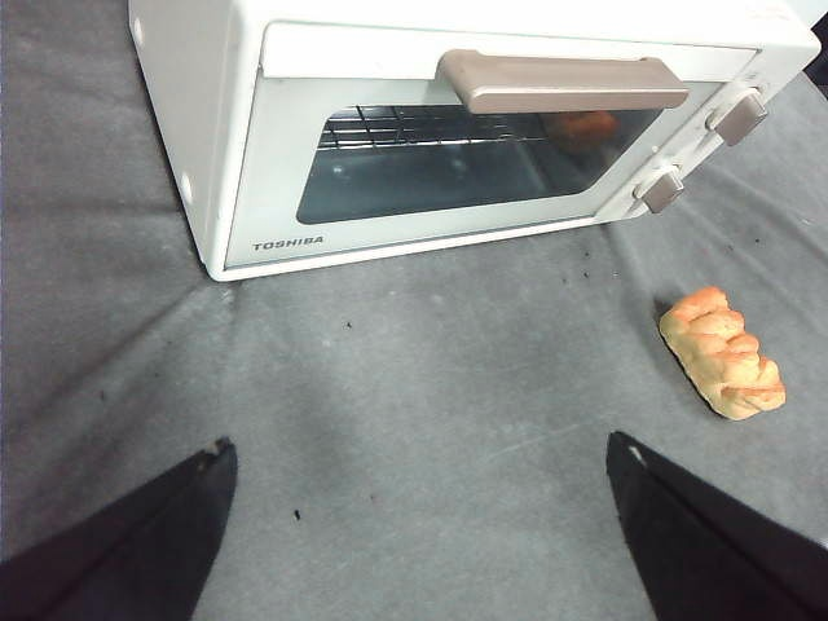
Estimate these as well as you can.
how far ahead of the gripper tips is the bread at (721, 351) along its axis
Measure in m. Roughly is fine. The gripper's remaining advance to be level with the bread at (721, 351) is 0.30 meters.
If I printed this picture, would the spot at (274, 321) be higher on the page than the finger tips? Yes.
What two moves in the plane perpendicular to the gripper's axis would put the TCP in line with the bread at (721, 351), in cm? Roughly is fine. To line the gripper up with the bread at (721, 351) in its own frame, it should move 22 centimeters right and 11 centimeters down.
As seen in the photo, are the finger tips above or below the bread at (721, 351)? In the photo, the finger tips are below the bread at (721, 351).
